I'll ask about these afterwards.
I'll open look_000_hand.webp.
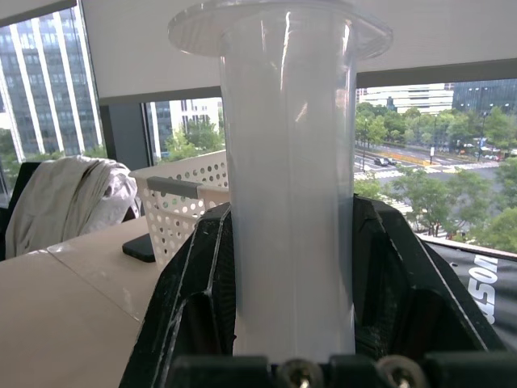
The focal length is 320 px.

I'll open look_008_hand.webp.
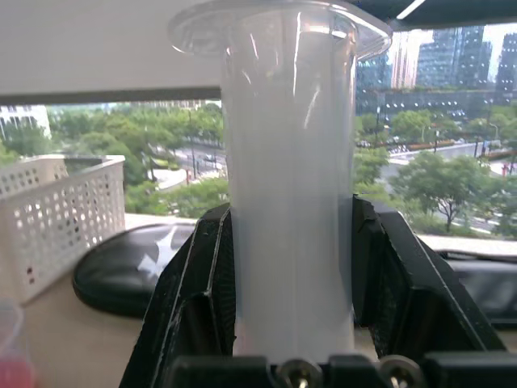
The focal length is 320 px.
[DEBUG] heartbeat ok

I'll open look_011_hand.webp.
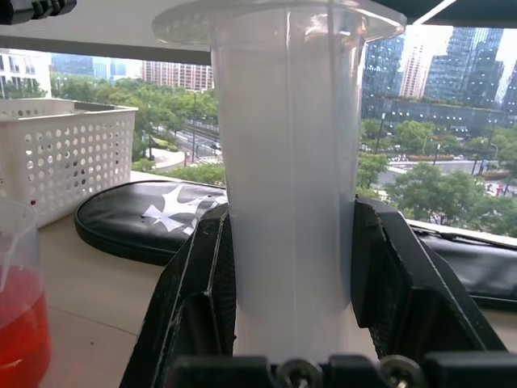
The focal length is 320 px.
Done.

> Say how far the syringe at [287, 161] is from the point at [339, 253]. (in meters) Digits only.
0.027
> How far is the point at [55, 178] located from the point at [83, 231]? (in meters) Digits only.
0.070
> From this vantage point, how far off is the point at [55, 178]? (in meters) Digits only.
0.352
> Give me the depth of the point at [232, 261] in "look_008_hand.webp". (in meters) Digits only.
0.086
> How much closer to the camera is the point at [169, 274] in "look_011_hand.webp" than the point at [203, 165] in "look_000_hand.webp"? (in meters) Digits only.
0.356
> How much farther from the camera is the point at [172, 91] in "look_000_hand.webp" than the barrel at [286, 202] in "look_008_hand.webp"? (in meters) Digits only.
0.744
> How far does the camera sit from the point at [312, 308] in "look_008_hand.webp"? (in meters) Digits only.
0.085
